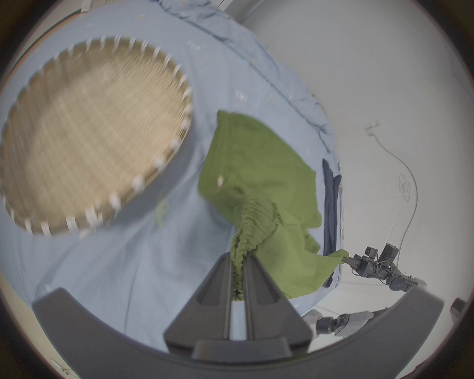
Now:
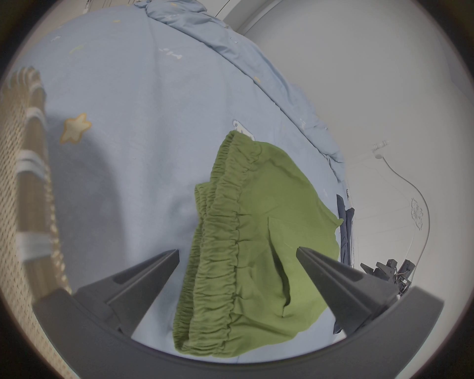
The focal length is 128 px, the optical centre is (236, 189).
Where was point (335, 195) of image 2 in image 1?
[321, 159]
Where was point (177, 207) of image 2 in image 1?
[206, 119]
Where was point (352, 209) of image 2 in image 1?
[339, 176]
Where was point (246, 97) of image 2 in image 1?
[243, 75]
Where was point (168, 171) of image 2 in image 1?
[202, 105]
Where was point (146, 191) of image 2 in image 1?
[193, 110]
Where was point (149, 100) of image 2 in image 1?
[189, 74]
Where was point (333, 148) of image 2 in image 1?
[322, 121]
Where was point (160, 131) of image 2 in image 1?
[197, 89]
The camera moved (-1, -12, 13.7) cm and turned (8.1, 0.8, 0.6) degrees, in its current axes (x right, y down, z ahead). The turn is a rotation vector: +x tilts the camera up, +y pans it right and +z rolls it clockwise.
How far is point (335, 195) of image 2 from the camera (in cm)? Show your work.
Same point in image 1: (321, 159)
Lens distortion: too large to triangulate
Depth by eye ~ 55.1 cm
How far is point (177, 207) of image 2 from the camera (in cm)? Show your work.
Same point in image 1: (206, 119)
Lens distortion: too large to triangulate
Depth by eye ~ 10.9 cm
